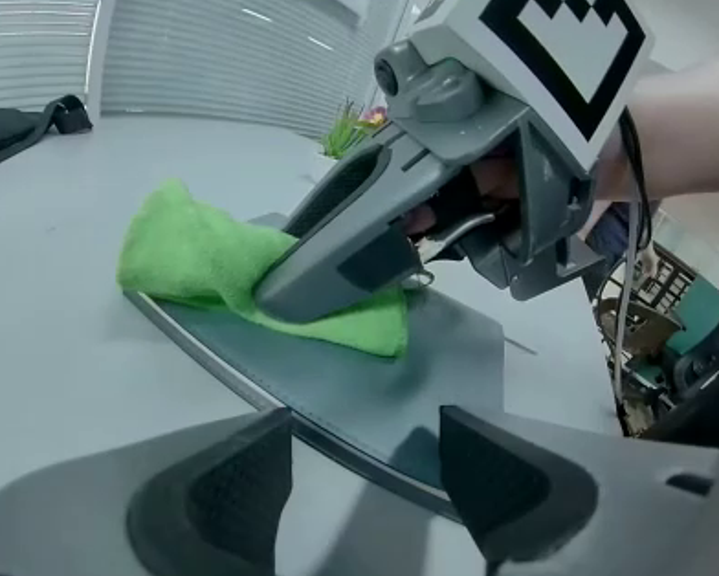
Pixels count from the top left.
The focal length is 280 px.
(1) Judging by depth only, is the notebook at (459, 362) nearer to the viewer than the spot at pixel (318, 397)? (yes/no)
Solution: no
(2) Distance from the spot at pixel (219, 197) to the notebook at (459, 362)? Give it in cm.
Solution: around 27.3 centimetres
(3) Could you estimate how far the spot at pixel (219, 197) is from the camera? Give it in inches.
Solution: around 10.4 inches
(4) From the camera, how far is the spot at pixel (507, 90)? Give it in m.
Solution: around 0.078 metres
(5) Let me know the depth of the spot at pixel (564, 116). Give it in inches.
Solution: around 2.9 inches
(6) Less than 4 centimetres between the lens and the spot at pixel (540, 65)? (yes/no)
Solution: no
